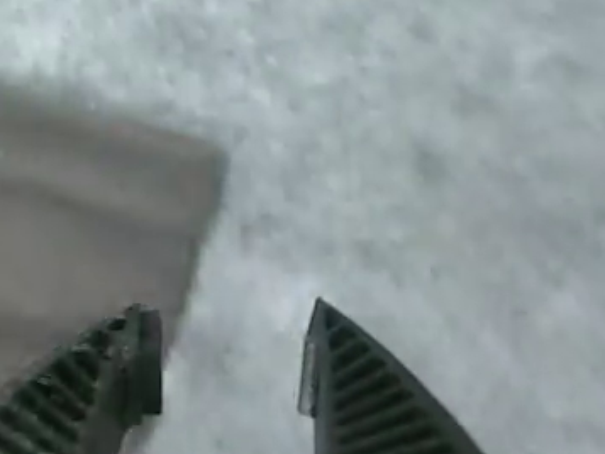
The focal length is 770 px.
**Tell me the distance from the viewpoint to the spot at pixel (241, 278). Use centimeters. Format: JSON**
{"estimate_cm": 14.4}

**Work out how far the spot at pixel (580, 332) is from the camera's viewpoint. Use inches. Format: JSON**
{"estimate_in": 6.0}

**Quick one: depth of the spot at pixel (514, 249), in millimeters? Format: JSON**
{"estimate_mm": 145}

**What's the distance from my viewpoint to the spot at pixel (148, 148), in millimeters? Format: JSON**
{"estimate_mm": 133}

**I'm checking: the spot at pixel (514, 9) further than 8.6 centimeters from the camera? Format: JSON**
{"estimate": true}

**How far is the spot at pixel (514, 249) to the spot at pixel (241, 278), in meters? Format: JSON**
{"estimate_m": 0.049}

